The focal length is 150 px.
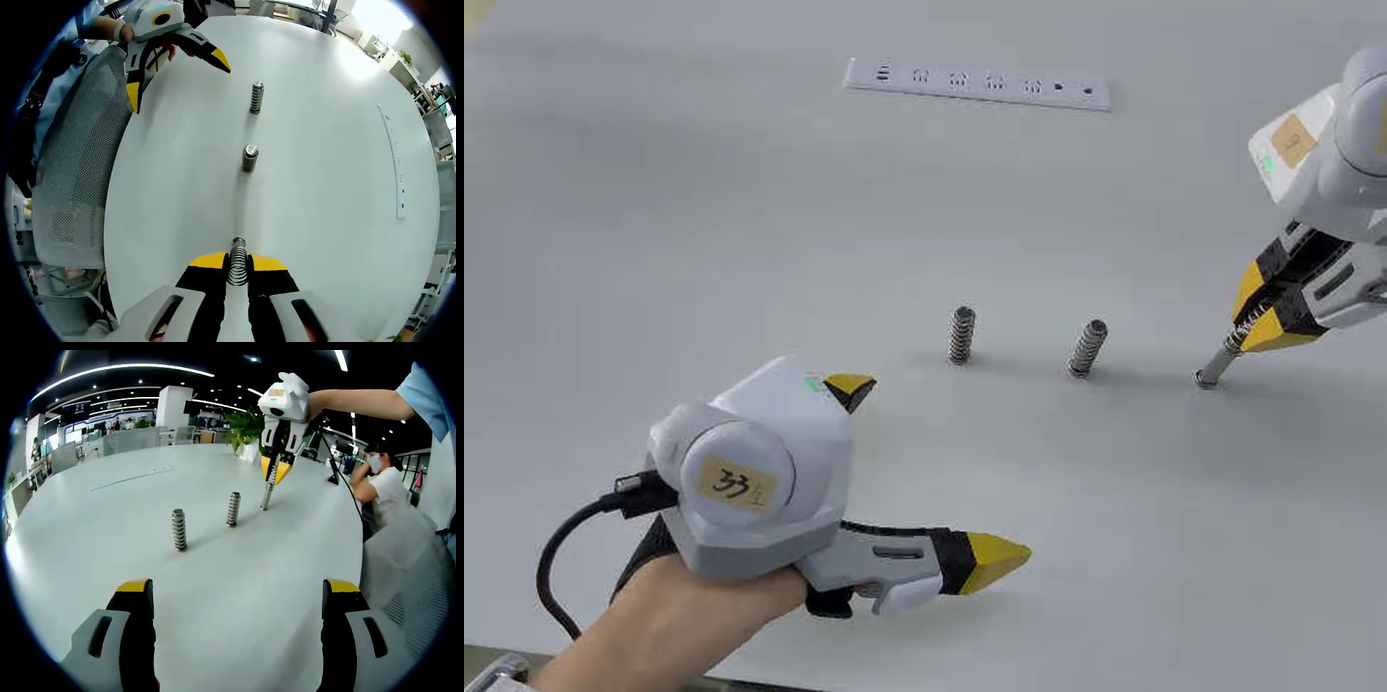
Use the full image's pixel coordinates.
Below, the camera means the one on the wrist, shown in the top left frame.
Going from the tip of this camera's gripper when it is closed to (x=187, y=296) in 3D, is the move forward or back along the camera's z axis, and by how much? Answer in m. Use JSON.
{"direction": "back", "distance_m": 0.073}

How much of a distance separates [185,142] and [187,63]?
215 mm

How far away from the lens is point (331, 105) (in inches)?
8.63

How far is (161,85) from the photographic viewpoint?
0.781ft

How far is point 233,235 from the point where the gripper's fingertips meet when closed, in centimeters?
5.7

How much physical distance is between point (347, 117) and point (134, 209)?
410mm

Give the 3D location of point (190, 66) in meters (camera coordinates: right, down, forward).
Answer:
(-0.096, -0.250, 0.247)

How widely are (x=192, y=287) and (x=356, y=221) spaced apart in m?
0.246

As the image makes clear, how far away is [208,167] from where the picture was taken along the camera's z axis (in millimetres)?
200

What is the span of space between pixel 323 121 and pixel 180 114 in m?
0.242

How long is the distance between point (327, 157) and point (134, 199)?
0.303m

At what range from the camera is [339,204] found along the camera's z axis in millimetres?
185

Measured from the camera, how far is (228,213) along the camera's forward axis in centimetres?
18.8

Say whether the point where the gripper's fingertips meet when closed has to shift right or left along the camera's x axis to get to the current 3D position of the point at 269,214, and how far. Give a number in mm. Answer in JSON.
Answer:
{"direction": "right", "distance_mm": 40}

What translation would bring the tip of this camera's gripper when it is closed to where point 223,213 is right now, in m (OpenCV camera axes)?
(-0.019, -0.021, 0.062)

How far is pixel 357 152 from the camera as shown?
200mm

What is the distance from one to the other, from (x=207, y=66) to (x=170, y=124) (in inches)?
6.19

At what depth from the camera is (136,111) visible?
0.523 feet

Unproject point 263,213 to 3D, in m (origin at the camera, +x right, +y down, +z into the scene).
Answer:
(0.036, 0.041, 0.187)

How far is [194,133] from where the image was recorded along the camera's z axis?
0.211 m

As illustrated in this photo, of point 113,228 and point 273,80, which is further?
point 273,80

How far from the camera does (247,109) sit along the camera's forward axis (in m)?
0.217

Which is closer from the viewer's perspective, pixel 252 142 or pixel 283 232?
pixel 283 232

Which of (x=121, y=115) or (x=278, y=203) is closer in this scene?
(x=278, y=203)

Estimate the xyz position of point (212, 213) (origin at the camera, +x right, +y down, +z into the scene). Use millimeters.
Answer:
(-29, 40, 188)
